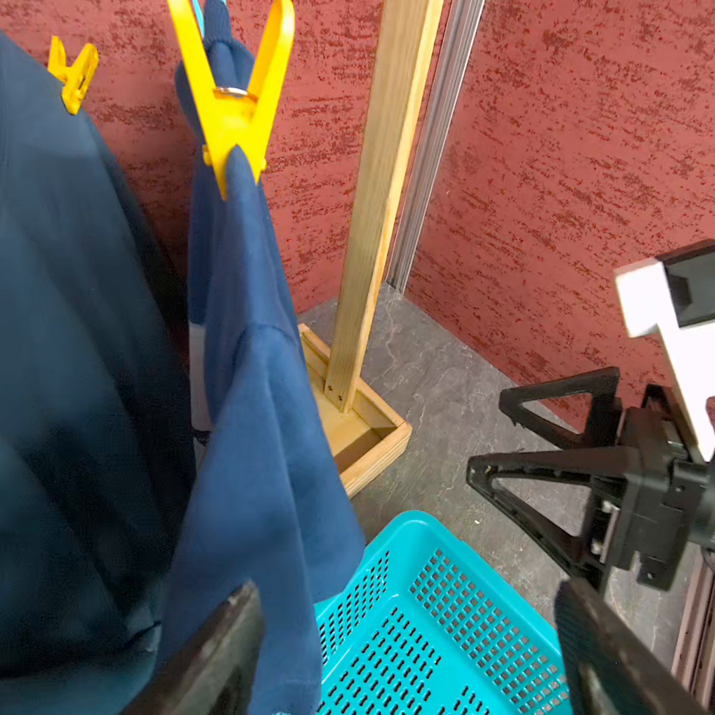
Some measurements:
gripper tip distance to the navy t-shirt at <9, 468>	22.5 cm
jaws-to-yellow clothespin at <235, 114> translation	4.8 cm to the left, then 9.5 cm up, then 6.9 cm forward
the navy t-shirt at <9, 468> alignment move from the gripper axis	19.7 cm to the left, then 4.6 cm down
